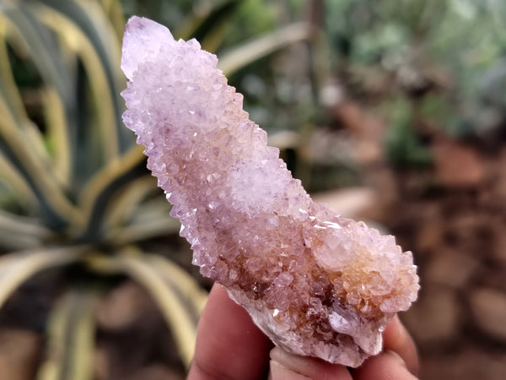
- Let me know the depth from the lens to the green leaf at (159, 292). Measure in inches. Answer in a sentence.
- The depth is 42.4 inches.
